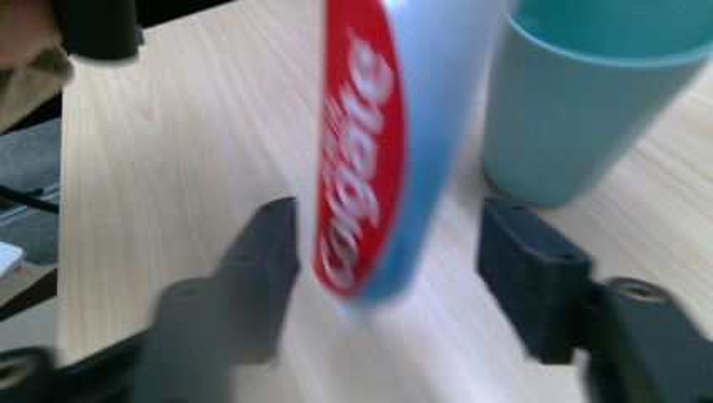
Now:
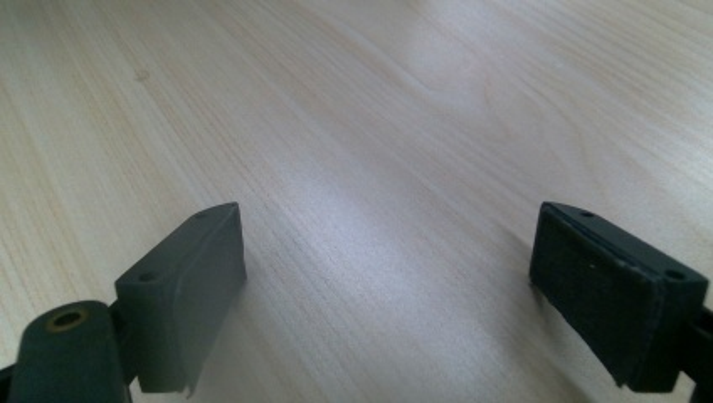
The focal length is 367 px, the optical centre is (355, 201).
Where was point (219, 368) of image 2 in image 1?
out of view
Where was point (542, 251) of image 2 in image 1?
on the gripper
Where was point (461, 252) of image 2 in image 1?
out of view
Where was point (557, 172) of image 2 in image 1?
out of view
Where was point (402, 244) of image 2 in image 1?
out of view
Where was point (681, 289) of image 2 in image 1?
on the gripper
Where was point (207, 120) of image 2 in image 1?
[419, 377]
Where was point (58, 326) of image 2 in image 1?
on the gripper
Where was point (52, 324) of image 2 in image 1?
on the gripper
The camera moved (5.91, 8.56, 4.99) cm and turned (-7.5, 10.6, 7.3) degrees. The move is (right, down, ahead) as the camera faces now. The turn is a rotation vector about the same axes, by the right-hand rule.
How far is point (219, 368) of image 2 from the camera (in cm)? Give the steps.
In image 1: out of view, so can't triangulate
Depth ≈ 9.3 cm
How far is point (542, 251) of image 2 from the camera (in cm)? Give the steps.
In image 1: it moves with the camera, so can't triangulate
Depth ≈ 8.6 cm
